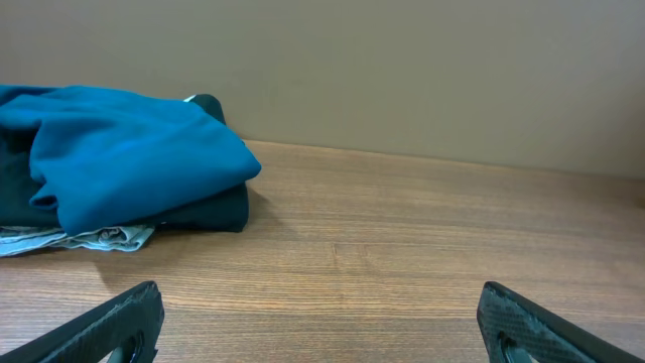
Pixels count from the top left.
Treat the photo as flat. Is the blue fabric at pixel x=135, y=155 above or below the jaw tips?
In the photo, the blue fabric at pixel x=135, y=155 is above the jaw tips.
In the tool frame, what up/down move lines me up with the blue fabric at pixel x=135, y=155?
Shift 3.7 centimeters down.
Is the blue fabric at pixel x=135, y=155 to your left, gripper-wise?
yes
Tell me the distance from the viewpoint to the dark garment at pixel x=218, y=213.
About 35.4 centimeters.
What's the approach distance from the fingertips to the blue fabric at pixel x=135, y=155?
That'd be 20.7 centimeters.
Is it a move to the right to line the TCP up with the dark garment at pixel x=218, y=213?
no
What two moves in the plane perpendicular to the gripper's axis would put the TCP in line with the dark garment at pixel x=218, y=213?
It's 11.4 centimeters left and 11.4 centimeters down.
